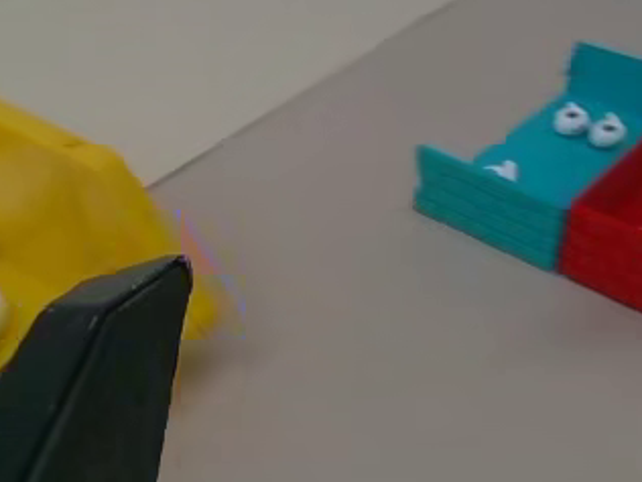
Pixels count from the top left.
Prompt: Estimate the camera's range to the point at 403,216.
Response: around 34.0 cm

Prompt: What depth would a depth sensor at the camera report for the point at 478,161?
Response: around 37.1 cm

Prompt: how far between the point at 478,161 and the point at 403,216
Response: around 5.6 cm

Prompt: At what distance from the camera does the point at 393,184 appear?
Response: around 36.2 cm

